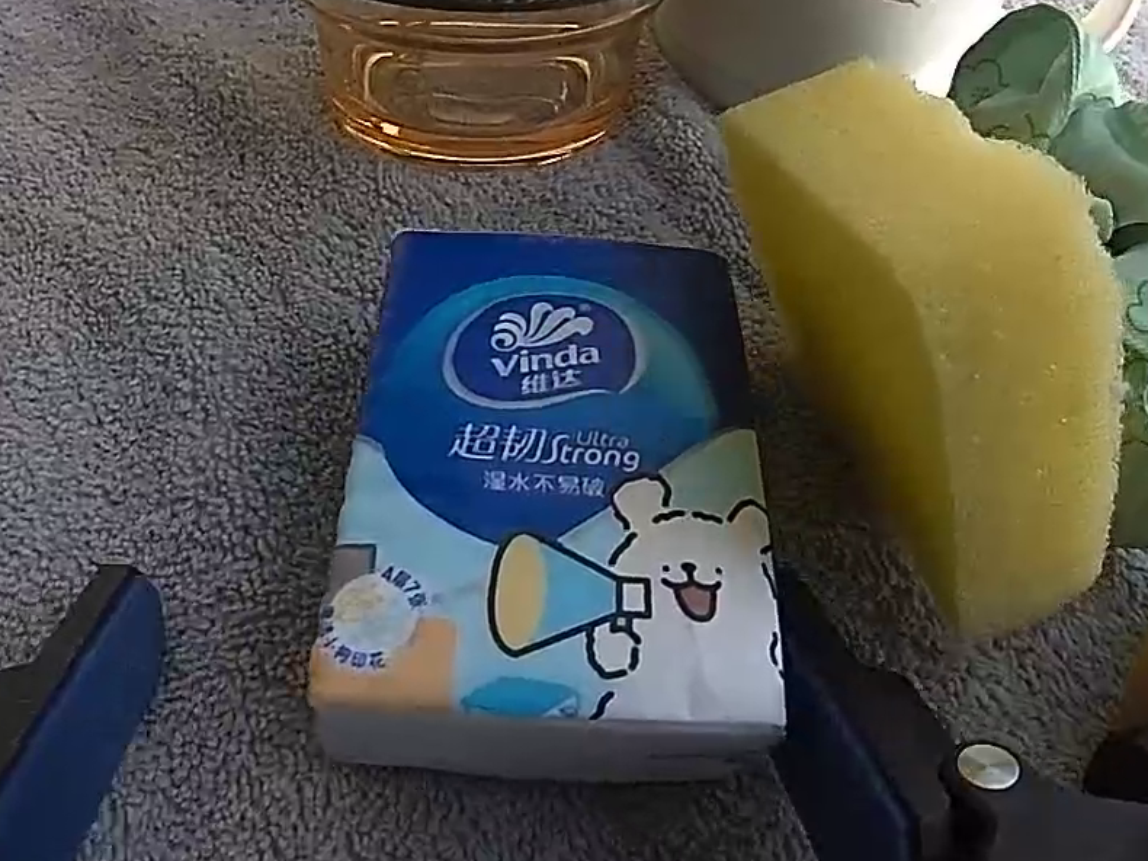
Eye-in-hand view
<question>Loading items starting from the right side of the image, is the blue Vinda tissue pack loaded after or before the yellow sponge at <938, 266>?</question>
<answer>after</answer>
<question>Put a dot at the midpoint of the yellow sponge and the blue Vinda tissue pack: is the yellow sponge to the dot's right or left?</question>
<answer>right</answer>
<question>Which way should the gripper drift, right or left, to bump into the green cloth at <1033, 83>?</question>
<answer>right</answer>
